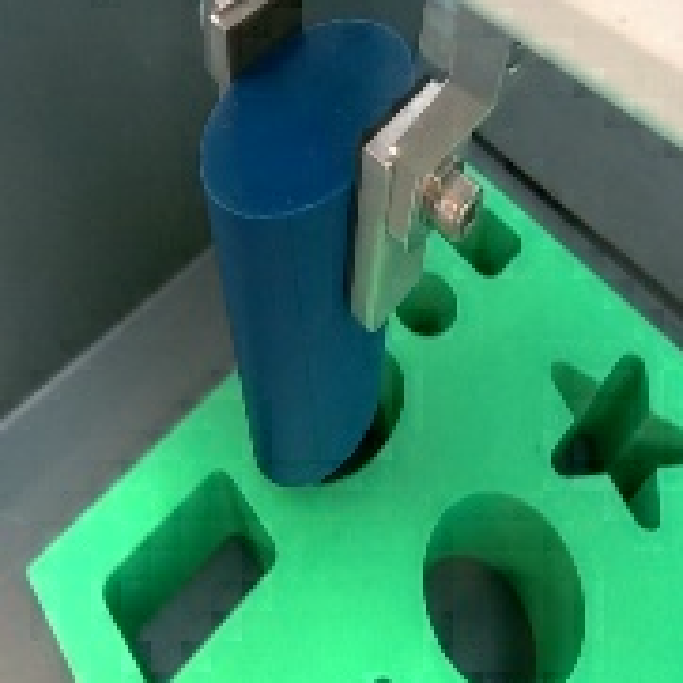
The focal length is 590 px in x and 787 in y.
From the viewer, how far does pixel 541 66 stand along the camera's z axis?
0.345m

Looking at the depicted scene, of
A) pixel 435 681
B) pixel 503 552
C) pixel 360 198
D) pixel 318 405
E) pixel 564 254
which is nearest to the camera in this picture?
pixel 360 198

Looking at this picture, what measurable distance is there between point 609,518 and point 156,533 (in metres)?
0.159

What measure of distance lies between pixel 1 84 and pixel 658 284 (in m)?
0.322

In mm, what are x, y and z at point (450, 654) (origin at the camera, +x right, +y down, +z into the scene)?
(43, 93, 236)

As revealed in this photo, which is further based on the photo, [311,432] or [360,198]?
[311,432]

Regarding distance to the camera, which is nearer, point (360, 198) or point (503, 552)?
point (360, 198)

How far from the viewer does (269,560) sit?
0.713ft

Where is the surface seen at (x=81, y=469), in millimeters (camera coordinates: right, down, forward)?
(-119, 44, 261)

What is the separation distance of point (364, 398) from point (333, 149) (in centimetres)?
6.6

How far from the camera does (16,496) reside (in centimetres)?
25.3

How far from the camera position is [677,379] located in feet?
0.789

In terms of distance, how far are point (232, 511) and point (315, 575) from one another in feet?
0.171

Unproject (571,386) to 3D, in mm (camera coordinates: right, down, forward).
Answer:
(93, 14, 247)

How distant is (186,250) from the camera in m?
0.313

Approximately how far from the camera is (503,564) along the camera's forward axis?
24.5 centimetres

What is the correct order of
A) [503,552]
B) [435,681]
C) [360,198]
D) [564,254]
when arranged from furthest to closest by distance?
1. [564,254]
2. [503,552]
3. [435,681]
4. [360,198]

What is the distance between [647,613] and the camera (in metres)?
0.200

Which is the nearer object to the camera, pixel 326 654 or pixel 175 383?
pixel 326 654

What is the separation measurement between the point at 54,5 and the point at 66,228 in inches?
2.84

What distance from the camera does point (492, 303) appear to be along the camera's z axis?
252 mm

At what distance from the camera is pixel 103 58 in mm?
248

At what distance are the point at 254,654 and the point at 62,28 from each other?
19.9 centimetres
